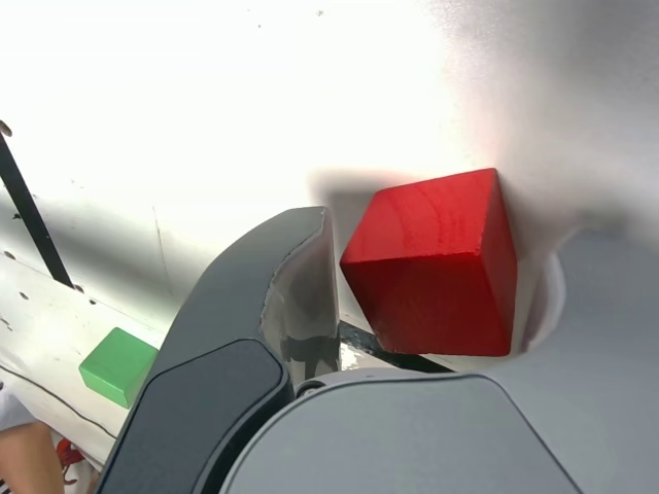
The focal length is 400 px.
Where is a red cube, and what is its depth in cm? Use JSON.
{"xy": [438, 262], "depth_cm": 9.9}
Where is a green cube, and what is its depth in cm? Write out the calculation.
Location: (118, 364)
Endpoints: (100, 394), (133, 335)
Size in pixels = √((133 - 100)² + (394 - 335)²) = 68 px
Physical size ≈ 5.0 cm
Distance from the camera = focal length × physical size / size in pixels = 400 × 5.0 / 68 = 29.4 cm
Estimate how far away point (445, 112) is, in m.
0.115
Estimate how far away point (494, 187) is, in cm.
11.6
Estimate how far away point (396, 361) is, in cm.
20.5
